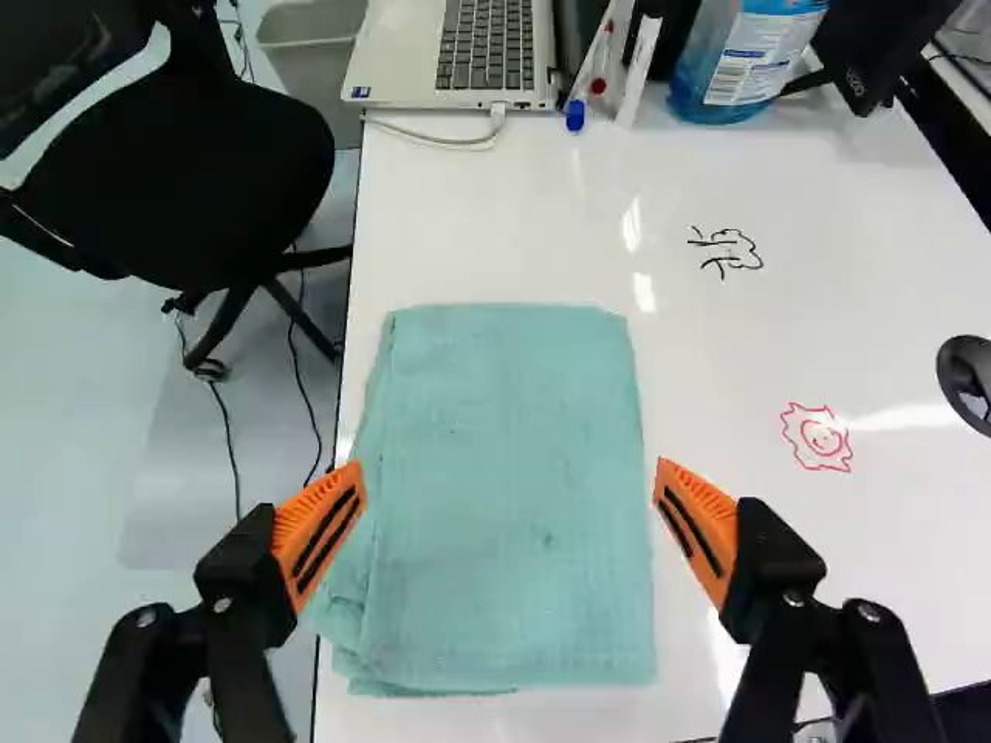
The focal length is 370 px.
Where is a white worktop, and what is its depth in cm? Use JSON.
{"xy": [711, 373], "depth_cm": 28.0}
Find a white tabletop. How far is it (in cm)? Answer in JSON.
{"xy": [511, 225], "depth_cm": 33.1}
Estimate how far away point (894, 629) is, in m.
0.093
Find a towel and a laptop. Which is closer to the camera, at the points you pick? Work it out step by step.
Towel: pixel (517, 479), depth ≈ 23.6 cm
Laptop: pixel (440, 68), depth ≈ 38.8 cm
Depths: 23.6 < 38.8
Closer to the camera: towel
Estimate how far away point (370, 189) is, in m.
0.345
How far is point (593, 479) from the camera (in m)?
0.238
